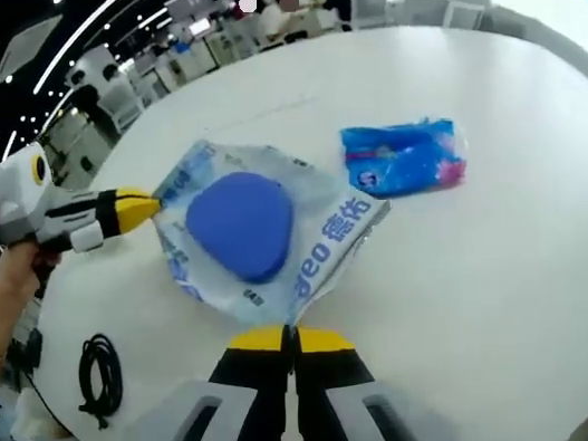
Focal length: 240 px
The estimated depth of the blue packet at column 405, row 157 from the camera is 21.3 cm.
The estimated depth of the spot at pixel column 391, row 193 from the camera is 21.1 cm.
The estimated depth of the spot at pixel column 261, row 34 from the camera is 183.4 cm.
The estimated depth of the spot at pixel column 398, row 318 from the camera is 15.0 cm.
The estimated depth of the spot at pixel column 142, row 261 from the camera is 26.3 cm.
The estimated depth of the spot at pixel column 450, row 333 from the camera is 12.9 cm.
